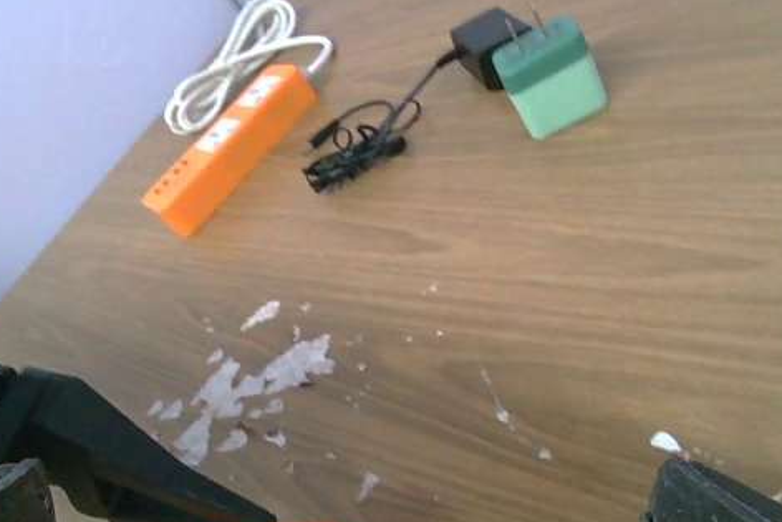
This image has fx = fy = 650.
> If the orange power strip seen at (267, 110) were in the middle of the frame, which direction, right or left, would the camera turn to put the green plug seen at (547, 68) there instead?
Right.
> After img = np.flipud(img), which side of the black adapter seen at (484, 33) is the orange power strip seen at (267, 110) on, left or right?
Left.
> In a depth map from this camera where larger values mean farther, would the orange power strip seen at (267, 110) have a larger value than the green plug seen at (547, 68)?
Yes.
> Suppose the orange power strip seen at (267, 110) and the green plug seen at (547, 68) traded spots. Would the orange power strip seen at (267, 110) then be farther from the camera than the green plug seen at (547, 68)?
No.
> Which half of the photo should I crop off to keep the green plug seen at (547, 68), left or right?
Left.
